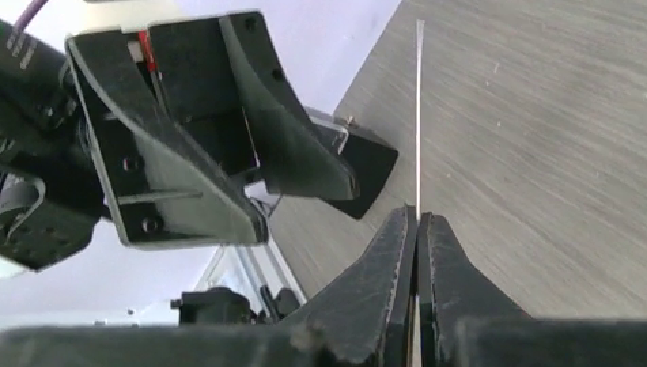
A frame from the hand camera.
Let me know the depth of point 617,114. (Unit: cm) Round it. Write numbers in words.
forty-four centimetres
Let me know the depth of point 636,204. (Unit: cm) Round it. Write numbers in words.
forty centimetres
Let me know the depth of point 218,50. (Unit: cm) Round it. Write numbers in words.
thirty-one centimetres
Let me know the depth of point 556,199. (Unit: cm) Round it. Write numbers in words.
forty-six centimetres
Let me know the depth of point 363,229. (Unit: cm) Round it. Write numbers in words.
sixty-seven centimetres
